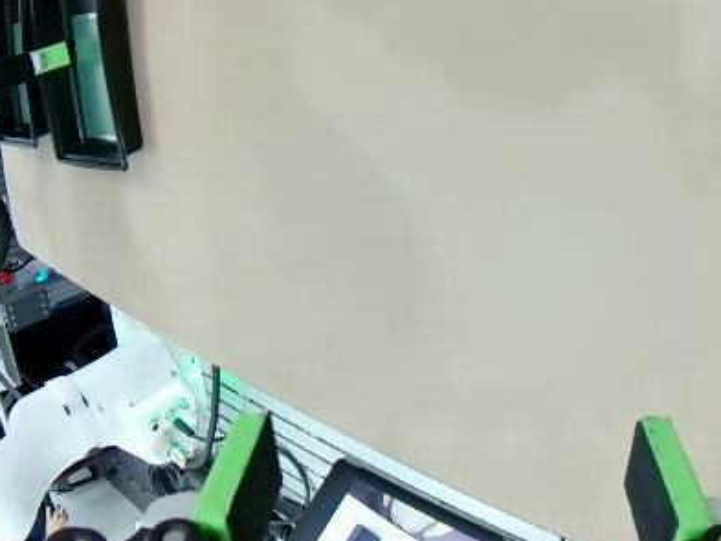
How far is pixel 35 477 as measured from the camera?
29.18 inches

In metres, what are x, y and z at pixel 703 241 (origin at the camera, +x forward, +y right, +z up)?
(0.267, 0.154, 0.013)

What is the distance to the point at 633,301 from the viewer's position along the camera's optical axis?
0.985 feet

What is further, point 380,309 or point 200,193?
point 200,193

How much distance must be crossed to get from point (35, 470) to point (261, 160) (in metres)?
0.567

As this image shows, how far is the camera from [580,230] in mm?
307

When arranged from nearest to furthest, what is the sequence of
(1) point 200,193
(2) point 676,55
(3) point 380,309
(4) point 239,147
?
(2) point 676,55 → (3) point 380,309 → (4) point 239,147 → (1) point 200,193

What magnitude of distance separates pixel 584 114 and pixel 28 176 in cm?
70.9

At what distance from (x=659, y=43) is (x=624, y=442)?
0.688ft

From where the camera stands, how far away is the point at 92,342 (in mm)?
2743

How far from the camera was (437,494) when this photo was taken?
0.652 m

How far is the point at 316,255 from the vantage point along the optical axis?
17.30 inches

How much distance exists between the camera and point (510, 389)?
1.211 ft

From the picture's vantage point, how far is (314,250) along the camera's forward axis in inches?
17.30

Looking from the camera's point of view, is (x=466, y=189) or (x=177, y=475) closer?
(x=466, y=189)

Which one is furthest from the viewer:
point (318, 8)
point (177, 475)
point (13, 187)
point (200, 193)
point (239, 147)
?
point (177, 475)

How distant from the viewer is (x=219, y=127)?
467 millimetres

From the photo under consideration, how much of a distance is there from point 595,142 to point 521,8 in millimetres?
74

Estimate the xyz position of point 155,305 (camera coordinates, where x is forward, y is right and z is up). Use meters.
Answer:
(0.619, -0.200, -0.034)

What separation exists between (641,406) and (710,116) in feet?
0.505

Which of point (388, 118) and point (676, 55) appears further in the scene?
point (388, 118)

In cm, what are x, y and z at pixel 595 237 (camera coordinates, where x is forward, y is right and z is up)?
(30.3, 11.3, 1.6)

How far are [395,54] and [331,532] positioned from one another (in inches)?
20.66
